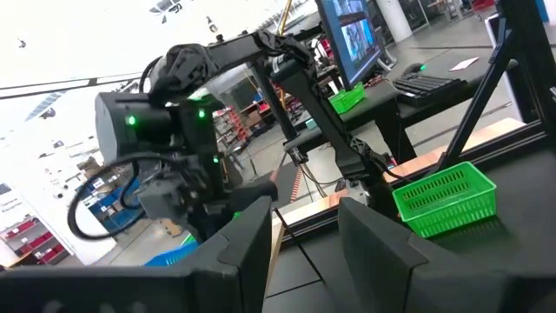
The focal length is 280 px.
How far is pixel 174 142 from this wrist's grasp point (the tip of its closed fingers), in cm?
28.0

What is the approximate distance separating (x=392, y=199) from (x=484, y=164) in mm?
206

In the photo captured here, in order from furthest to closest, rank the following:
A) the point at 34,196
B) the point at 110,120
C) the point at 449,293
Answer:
1. the point at 34,196
2. the point at 110,120
3. the point at 449,293

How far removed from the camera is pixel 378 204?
66.5 centimetres

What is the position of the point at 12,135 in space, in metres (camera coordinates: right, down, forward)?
(-3.822, -0.342, 3.973)

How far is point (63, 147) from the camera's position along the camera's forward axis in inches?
171.58

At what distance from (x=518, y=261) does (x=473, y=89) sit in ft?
2.338

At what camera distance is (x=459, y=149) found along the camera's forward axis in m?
0.596

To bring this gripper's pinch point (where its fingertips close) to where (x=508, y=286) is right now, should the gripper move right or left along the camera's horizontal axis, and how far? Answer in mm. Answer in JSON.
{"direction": "right", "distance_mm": 20}

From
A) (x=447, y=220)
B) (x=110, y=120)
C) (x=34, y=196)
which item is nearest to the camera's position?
(x=110, y=120)

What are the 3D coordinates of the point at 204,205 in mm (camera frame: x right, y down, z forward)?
(-93, 57, 344)

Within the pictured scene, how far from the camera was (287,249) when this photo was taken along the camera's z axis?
73.7 centimetres

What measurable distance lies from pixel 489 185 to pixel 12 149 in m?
5.446

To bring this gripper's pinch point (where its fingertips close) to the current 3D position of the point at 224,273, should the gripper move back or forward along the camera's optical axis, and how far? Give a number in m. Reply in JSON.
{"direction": "back", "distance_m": 0.057}

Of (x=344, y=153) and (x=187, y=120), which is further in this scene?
(x=344, y=153)

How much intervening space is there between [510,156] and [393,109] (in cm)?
47.1

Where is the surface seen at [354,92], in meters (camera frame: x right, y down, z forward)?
(0.294, -0.266, 1.123)

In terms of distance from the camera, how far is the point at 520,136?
0.602 meters

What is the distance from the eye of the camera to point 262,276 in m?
0.085

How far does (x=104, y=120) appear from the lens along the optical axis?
308 mm

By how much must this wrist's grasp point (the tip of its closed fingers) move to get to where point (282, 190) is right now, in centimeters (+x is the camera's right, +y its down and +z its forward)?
(1.5, 33.5, 305.2)

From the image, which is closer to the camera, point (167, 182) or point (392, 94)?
point (167, 182)

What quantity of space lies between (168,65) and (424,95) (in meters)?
0.897

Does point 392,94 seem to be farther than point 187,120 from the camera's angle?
Yes

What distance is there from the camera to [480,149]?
62.8 cm

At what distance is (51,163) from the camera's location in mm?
4240

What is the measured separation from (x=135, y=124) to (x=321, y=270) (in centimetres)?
46.8
